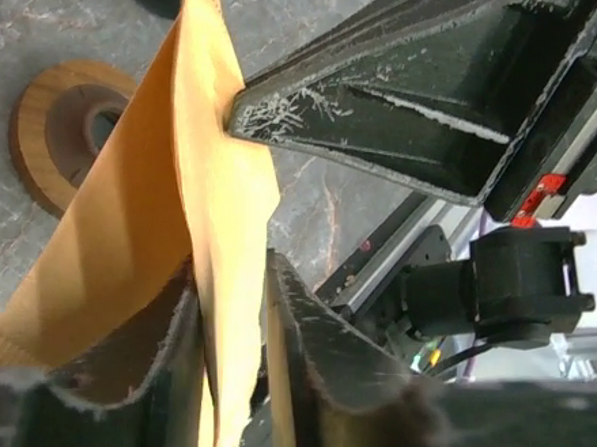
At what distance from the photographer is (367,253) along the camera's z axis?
52.7 centimetres

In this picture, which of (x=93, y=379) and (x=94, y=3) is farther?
(x=94, y=3)

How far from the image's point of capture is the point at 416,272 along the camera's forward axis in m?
0.528

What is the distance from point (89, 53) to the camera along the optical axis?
1.132 ft

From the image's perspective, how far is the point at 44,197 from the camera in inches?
11.68

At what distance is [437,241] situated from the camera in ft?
1.971

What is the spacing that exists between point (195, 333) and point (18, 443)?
0.071m

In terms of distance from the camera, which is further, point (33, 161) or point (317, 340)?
point (33, 161)

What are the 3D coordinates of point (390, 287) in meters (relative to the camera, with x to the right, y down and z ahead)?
(0.079, 0.055, 0.525)

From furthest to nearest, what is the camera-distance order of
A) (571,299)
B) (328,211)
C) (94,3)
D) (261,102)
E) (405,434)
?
(328,211)
(571,299)
(94,3)
(261,102)
(405,434)

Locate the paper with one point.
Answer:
(231, 276)

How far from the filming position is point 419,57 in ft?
0.534

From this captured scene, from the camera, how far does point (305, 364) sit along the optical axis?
8.0cm

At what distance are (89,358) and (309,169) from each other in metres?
0.413

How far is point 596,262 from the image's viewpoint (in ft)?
1.415

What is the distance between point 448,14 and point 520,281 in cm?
32.8

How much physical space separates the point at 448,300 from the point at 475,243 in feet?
0.180

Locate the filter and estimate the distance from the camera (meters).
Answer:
(201, 139), 0.146 meters

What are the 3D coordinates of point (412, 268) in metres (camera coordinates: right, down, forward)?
(0.101, 0.040, 0.540)
